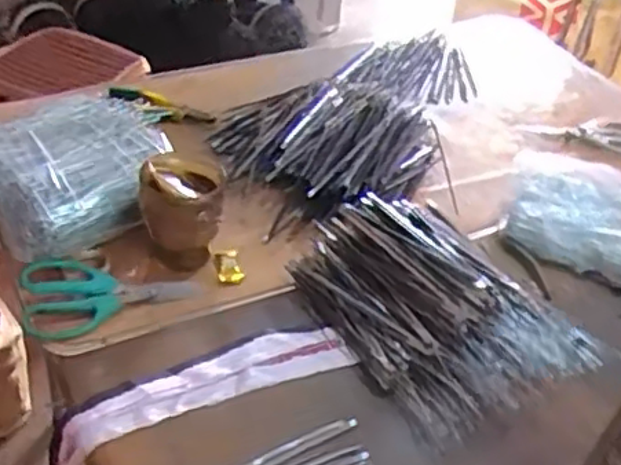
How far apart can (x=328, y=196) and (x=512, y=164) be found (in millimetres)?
318

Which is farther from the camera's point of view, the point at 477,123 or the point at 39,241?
the point at 477,123

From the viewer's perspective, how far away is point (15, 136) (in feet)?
2.65

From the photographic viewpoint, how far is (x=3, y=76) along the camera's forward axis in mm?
1307

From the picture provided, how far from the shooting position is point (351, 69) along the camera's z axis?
113.5 centimetres

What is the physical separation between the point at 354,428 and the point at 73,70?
0.90 m

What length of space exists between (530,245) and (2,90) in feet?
3.06

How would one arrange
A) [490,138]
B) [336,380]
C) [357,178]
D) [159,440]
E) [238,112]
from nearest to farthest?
[159,440] → [336,380] → [357,178] → [238,112] → [490,138]

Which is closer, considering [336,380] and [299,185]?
[336,380]

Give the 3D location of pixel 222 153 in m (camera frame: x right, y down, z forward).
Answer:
(-0.110, -0.098, 0.959)

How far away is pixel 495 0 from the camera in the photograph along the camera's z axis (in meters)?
1.64

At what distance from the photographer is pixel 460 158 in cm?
105.0

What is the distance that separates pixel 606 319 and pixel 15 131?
657 millimetres

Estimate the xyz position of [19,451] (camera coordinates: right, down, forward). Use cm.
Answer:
(-50.0, 37.8, 128.4)

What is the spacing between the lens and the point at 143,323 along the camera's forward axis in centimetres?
73.1

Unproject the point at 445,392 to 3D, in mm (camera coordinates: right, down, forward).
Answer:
(119, 143, 698)

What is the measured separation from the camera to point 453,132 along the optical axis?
43.20 inches

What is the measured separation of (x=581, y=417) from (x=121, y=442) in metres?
0.42

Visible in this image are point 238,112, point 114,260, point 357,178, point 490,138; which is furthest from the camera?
point 490,138

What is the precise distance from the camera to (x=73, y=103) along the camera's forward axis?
86.8 centimetres

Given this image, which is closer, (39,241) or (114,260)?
(39,241)

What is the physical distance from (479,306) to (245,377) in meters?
0.22

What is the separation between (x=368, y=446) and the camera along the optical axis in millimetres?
660
